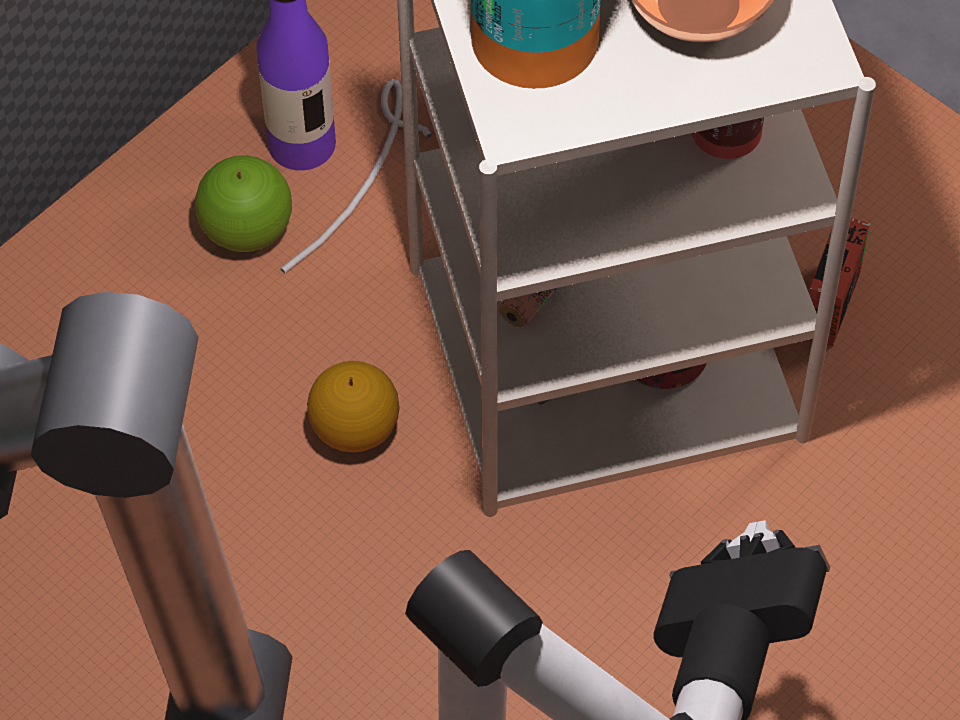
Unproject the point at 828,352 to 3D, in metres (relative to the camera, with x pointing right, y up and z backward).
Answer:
(0.292, 0.006, -2.374)

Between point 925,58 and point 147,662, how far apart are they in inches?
65.58

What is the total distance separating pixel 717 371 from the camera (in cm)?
235.0

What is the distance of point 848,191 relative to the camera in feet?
6.629

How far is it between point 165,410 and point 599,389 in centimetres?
78.1

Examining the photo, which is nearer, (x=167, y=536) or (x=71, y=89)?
(x=167, y=536)

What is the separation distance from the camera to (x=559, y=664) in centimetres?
175.8

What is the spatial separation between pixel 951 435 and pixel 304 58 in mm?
620

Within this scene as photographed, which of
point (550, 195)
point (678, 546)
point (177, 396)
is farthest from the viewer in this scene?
point (678, 546)

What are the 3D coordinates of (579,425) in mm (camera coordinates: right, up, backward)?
(82, -54, -2324)

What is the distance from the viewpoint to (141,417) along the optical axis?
5.236ft

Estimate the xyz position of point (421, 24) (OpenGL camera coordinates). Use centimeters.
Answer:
(-5.3, 30.4, -255.9)

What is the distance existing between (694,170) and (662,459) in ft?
1.046

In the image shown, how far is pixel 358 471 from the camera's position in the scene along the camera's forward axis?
7.600 feet

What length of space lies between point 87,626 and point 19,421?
619 mm

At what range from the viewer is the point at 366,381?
228.2 centimetres

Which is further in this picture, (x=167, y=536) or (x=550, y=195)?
(x=550, y=195)

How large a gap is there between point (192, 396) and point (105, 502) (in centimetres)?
65.7

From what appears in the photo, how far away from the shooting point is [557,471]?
2301 mm

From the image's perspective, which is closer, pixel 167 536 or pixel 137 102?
pixel 167 536

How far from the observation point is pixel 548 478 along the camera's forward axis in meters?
2.298

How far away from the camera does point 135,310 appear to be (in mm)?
1625

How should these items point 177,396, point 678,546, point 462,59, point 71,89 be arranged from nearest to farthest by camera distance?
point 177,396, point 462,59, point 678,546, point 71,89
